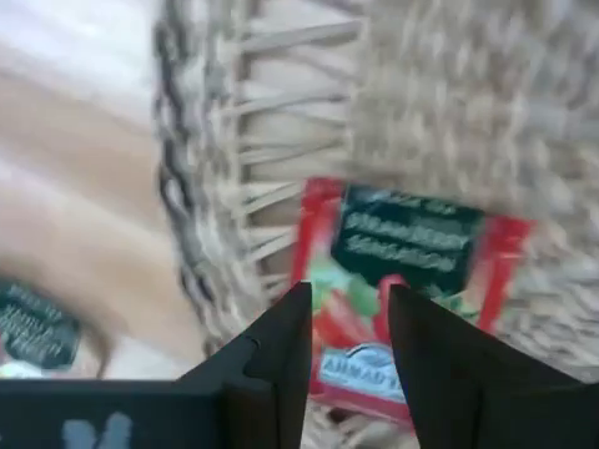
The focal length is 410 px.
Q: Does the end effector have to travel left to line up with the red tea sachet at 423,250? Yes or no?
A: No.
Q: how far do the fingers have to go forward to get to the red tea sachet at 423,250
Report lengths in centimetres. Just the number.
A: 1.2
Q: Find the gripper-frame vertical offset from the pointing axis to the red tea sachet at 423,250. Report lengths in centimetres.
A: up by 0.8
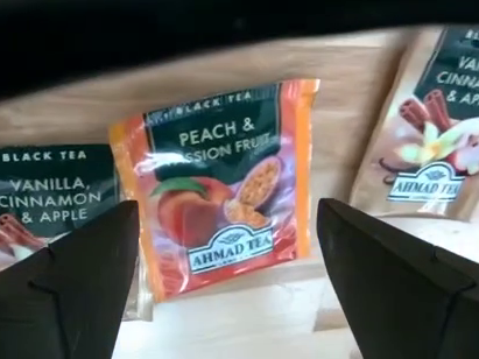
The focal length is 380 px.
Q: Does the end effector have to travel left to line up with the pale vanilla sachet at 32,208? Yes or no?
A: Yes.
Q: how far do the fingers have to go forward to get to the orange peach sachet at 223,202
Report lengths in centimetres. Just the number.
A: 2.3
